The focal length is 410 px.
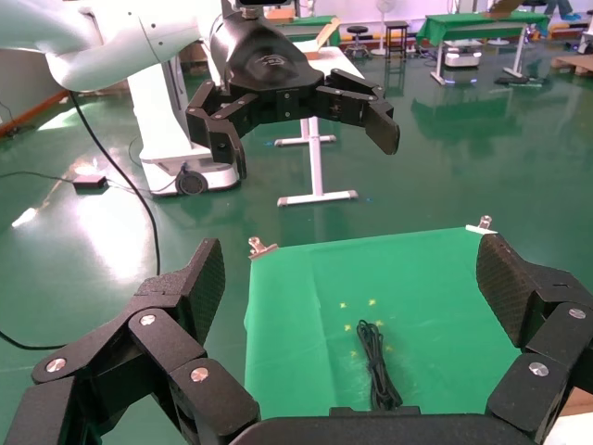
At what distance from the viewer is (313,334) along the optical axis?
735mm

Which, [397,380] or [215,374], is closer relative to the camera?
[215,374]

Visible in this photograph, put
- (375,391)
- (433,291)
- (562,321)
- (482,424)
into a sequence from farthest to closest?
(433,291) → (375,391) → (562,321) → (482,424)

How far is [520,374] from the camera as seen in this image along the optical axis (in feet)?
0.249

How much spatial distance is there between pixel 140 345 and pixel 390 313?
719 millimetres

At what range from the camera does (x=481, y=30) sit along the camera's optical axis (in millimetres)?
2709

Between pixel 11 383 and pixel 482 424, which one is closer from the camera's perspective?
pixel 482 424

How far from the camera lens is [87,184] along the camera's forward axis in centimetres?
156.6

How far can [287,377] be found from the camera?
660 mm

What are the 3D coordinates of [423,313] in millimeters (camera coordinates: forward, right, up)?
(759, 245, -176)

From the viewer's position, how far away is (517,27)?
8.921ft

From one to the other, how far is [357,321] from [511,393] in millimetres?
704

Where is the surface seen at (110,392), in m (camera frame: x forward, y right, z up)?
(0.095, -0.043, -0.039)

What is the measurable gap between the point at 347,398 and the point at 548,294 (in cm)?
57.6

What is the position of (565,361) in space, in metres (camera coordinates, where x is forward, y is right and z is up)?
(0.079, 0.056, -0.029)

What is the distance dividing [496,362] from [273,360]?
0.375 metres

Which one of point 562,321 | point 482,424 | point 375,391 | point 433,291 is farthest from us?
point 433,291

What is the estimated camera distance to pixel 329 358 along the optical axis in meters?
0.687

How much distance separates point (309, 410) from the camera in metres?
0.609

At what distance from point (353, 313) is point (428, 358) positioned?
0.163 m

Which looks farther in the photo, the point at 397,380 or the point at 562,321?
the point at 397,380

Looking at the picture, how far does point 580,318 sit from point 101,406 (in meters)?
0.115

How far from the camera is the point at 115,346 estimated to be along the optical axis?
0.099 m
